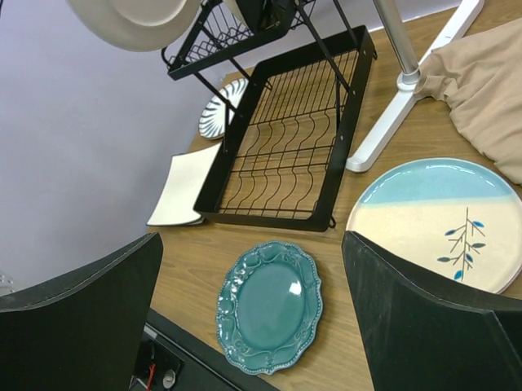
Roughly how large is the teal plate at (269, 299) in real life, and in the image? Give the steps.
Physical span ~ 20.0 cm
Opposite edges: (269, 242), (269, 374)
Span in the image = 374 - 242 = 132 px
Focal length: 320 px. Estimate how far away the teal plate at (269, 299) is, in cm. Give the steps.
Depth = focal length * physical span / span in the image = 320 * 20.0 / 132 = 48.5 cm
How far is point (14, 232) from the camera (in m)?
0.682
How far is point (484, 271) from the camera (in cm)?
34.6
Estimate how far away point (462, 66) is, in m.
0.473
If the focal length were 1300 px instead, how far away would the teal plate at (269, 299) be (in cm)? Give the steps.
Depth = focal length * physical span / span in the image = 1300 * 20.0 / 132 = 197.0 cm
